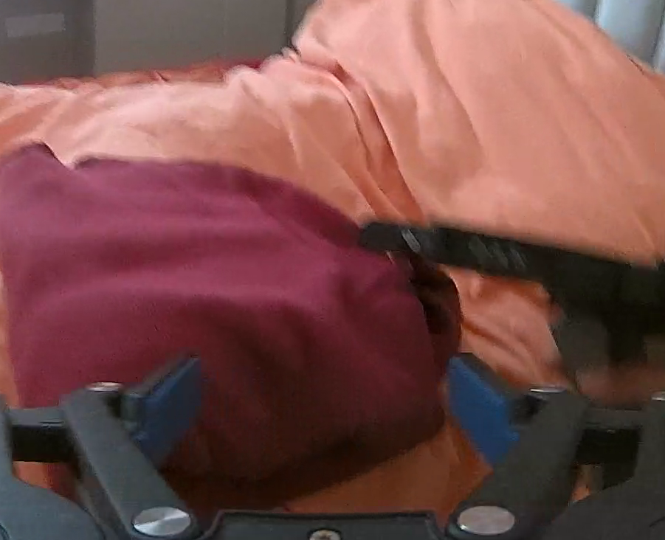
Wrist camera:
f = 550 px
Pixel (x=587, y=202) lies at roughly 411 mm from the camera.
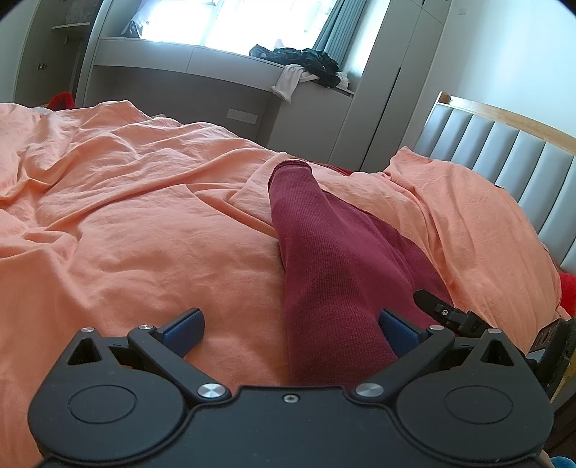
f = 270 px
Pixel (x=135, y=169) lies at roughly 318 mm from the camera.
